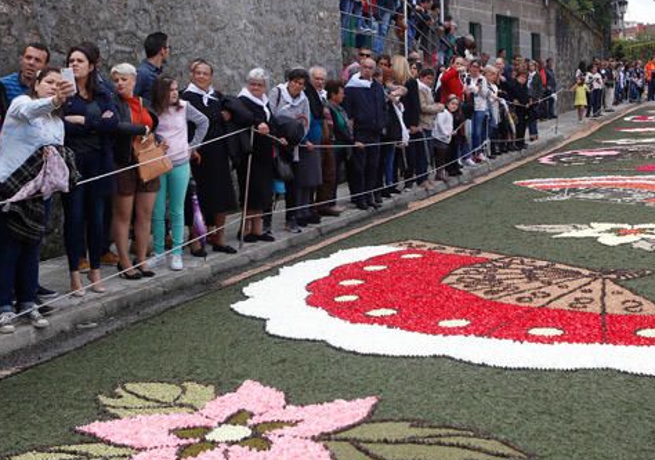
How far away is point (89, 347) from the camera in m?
5.98

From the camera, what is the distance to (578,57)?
35.5m

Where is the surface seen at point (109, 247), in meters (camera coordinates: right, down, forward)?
(-1.97, 0.16, 8.48)

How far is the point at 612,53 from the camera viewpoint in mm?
48432

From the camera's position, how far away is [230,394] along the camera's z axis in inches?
190

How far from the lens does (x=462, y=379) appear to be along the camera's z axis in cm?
487

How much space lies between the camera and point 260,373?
5.18 meters

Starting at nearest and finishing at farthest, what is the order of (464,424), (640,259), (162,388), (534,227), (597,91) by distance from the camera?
(464,424), (162,388), (640,259), (534,227), (597,91)

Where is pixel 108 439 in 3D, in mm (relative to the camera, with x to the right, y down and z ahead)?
(-993, 952, 4277)

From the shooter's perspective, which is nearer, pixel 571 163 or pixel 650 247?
pixel 650 247

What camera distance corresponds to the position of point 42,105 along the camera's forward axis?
6054mm

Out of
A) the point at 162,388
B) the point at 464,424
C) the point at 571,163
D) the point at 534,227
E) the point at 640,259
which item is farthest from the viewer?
the point at 571,163

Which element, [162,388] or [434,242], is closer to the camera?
[162,388]

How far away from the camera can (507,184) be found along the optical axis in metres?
13.4

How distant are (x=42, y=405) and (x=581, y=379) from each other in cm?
278

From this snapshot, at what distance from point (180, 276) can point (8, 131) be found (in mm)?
1967

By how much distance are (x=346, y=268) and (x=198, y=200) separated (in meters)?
1.75

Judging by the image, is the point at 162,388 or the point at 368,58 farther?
the point at 368,58

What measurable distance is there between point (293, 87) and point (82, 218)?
3459 millimetres

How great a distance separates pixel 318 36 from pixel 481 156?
12.7 ft

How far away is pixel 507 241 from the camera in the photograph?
8839 millimetres

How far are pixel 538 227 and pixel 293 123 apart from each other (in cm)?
273

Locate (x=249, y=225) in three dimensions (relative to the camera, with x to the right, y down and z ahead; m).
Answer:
(-0.79, -0.04, 9.48)
